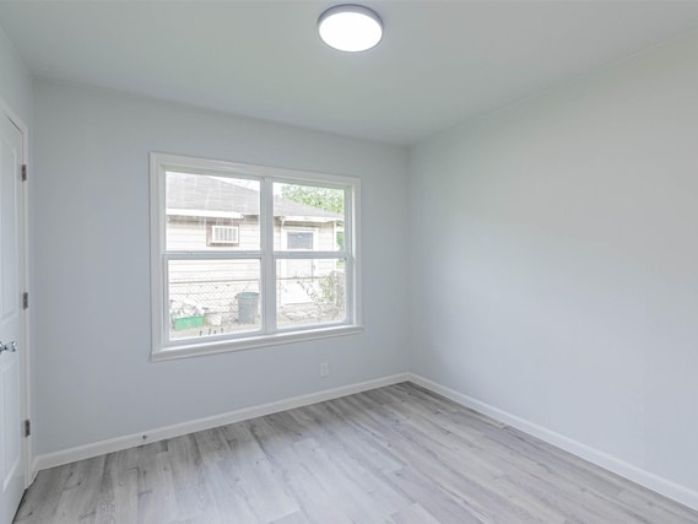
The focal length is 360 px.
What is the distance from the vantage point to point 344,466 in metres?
2.42

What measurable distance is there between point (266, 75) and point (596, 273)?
2556 mm

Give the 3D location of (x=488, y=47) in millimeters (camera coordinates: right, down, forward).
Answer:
(814, -1248, 2110)

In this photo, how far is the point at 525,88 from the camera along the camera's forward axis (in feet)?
8.66

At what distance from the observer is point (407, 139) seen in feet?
12.3

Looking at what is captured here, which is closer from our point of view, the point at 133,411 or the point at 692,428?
the point at 692,428

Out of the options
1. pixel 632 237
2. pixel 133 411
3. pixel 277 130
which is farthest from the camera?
pixel 277 130

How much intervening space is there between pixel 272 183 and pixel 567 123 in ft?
7.80

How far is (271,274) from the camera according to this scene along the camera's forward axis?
3333 mm

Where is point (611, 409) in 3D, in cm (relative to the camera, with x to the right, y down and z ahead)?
(169, 95, 233)

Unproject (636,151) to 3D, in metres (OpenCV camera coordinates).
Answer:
(1.76, -0.67, 2.21)

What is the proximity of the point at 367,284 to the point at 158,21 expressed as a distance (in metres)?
2.69

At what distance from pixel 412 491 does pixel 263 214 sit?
2412 mm

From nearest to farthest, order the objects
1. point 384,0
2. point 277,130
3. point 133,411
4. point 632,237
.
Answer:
point 384,0
point 632,237
point 133,411
point 277,130

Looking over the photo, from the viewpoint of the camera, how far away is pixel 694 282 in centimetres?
198

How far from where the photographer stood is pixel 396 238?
3988mm

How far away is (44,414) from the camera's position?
2.44 meters

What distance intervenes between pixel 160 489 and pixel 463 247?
9.57 feet

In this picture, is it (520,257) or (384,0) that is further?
(520,257)

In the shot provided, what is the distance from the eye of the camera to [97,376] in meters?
2.59

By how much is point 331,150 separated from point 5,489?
3222mm

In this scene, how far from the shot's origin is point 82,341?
2.55m
